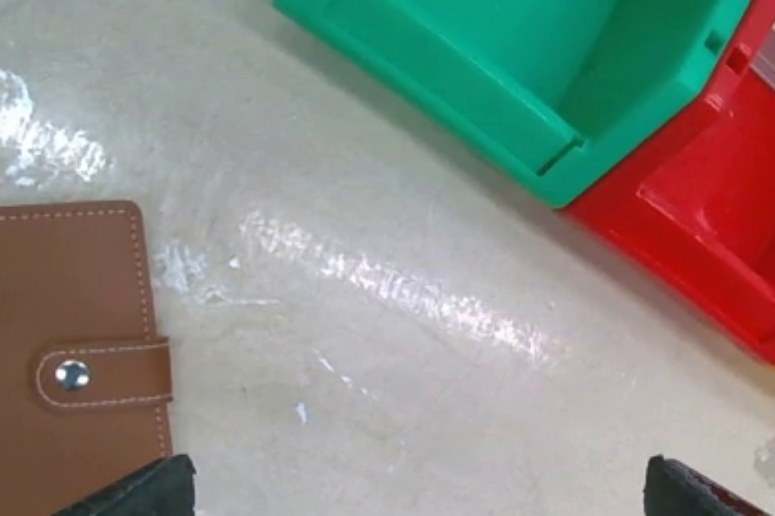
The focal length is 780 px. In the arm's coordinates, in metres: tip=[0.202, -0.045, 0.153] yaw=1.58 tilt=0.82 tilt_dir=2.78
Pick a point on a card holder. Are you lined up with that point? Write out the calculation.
Card holder: pixel (10, 374)
Where the gripper would land, going straight down: (289, 373)
Error right in the image ≈ -0.086 m
Error up in the image ≈ 0.006 m
Image right, in the arm's axes = (cos(yaw), sin(yaw)) = (cos(1.58), sin(1.58)) = (-0.009, 1.000)
Image up, in the arm's axes = (-sin(yaw), cos(yaw)) = (-1.000, -0.009)
Move = error right × image right + error up × image up = -0.086 × (-0.009, 1.000) + 0.006 × (-1.000, -0.009) = (-0.005, -0.086) m
Target = tip + move = (0.202, -0.045) + (-0.005, -0.086) = (0.197, -0.131) m
Distance to move = √((-0.005)² + (-0.086)²) = 0.086 m
Lined up (within 0.02 m)? 0.086 ≥ 0.02, so no
